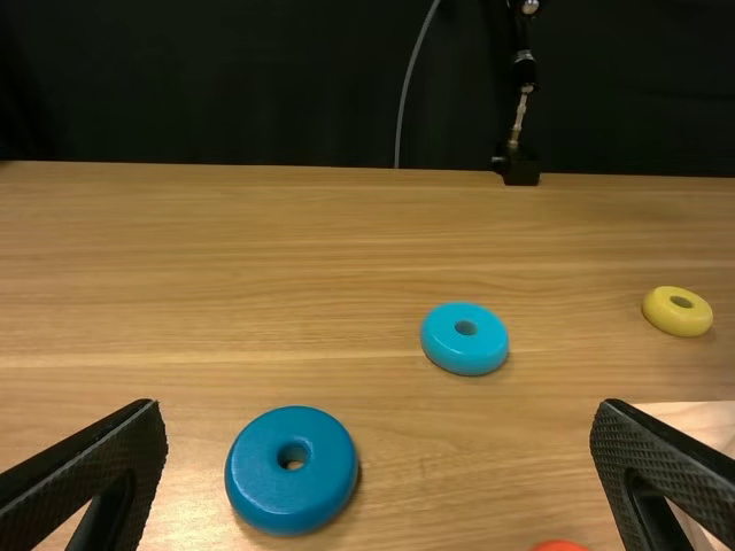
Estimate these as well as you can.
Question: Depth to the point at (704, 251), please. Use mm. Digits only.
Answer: 473

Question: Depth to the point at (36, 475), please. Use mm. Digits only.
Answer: 60

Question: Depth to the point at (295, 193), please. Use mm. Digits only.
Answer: 527

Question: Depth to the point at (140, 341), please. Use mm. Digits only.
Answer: 312

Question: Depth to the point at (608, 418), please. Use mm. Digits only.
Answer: 77

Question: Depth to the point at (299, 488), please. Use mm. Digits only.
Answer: 212

